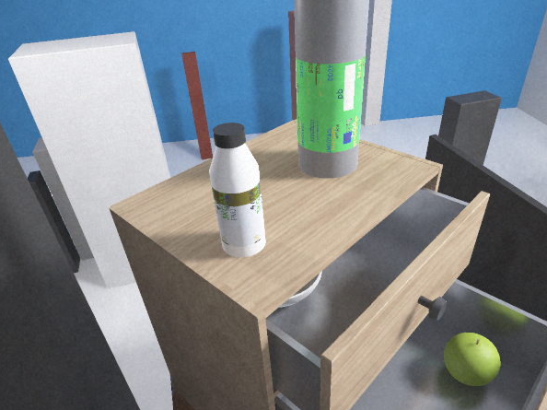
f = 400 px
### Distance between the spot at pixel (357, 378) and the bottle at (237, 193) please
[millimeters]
227

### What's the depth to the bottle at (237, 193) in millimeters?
394

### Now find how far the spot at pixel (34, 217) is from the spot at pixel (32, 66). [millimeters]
1030

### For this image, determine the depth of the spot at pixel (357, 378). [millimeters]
407

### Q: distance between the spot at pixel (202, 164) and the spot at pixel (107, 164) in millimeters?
1460

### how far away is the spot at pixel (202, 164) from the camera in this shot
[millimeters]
626

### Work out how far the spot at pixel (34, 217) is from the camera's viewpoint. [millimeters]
888

